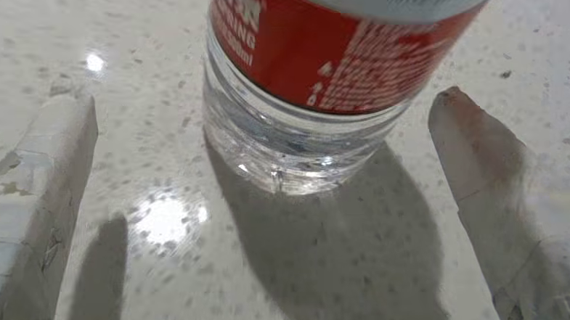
Query: Estimate the distance between the camera and the surface at 391,138.
Result: 0.193 metres
Query: need distance the surface at 473,38 to the surface at 325,106
Result: 0.136 metres
Query: Say the depth of the surface at 346,80.
Result: 0.110 metres
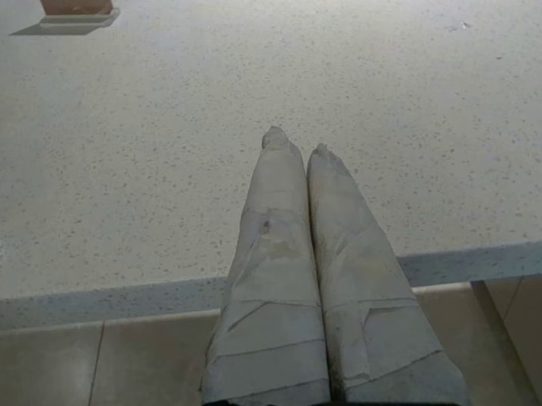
Query: Estimate the distance between the camera and the surface at 498,334.
Result: 1.197 metres
Query: need distance the surface at 87,21 to the surface at 229,59
Result: 0.233 metres
Query: Say the depth of the surface at 496,329.
Result: 1.207 metres
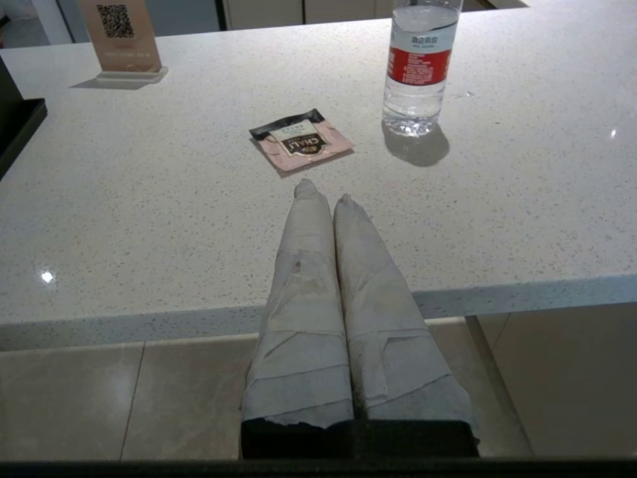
Query: Estimate the distance between the camera and the surface at 401,54.
Result: 0.434 metres
Query: need distance the surface at 191,359 to the surface at 401,54
Result: 1.091 metres
Query: Say the depth of the surface at 123,106.
Result: 0.558 metres
